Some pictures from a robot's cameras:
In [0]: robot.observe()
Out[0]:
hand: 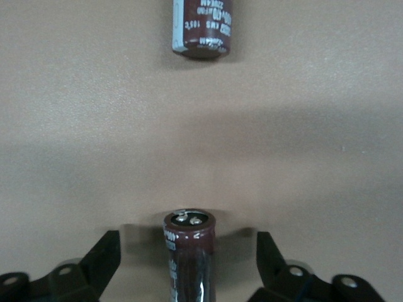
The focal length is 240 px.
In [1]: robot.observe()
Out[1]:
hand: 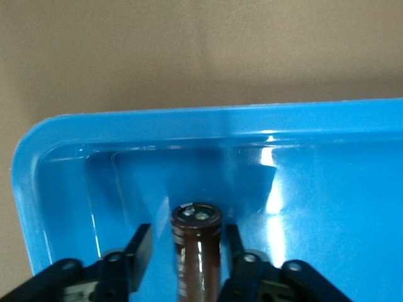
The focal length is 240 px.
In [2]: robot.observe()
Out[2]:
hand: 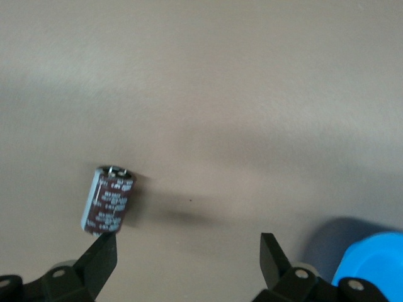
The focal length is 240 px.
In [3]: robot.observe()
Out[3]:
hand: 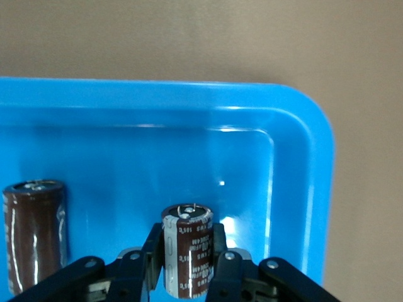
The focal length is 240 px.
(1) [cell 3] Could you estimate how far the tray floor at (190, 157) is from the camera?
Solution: The camera is 6.2 inches from the tray floor at (190, 157).
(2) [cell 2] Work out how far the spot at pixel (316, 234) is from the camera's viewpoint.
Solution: 8.2 inches.
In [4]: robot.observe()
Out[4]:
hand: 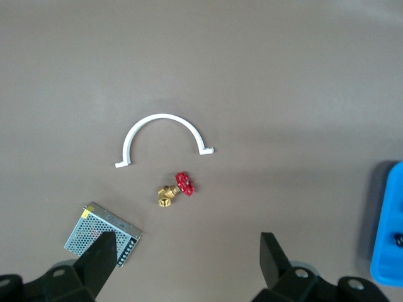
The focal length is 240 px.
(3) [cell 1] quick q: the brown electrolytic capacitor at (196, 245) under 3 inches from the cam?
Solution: Nope.
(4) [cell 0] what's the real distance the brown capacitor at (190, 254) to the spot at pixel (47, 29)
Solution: Straight line: 5.8 inches.
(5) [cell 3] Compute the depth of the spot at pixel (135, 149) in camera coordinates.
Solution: 6.1 inches.
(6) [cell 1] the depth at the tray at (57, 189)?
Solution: 5.3 inches or so.
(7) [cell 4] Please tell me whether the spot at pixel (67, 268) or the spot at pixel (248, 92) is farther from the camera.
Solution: The spot at pixel (248, 92) is more distant.
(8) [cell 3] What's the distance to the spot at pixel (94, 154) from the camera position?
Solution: The spot at pixel (94, 154) sits about 6.1 inches away.
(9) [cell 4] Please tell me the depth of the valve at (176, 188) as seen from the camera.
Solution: Looks like 19.3 inches.
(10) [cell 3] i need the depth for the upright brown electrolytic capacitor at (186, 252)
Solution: The camera is 5.1 inches from the upright brown electrolytic capacitor at (186, 252).
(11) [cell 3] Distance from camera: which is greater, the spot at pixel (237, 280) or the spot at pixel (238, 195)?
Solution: Probably the spot at pixel (238, 195).
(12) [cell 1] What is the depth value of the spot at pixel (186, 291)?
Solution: About 5.4 inches from the camera.
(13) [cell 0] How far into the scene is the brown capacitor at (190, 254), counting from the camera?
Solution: Close to 4.9 inches.
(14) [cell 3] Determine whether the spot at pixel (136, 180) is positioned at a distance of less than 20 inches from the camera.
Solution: Yep.
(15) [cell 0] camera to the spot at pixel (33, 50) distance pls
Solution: The camera is 5.5 inches from the spot at pixel (33, 50).
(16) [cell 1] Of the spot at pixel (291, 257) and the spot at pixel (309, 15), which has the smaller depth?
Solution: Should be the spot at pixel (309, 15).
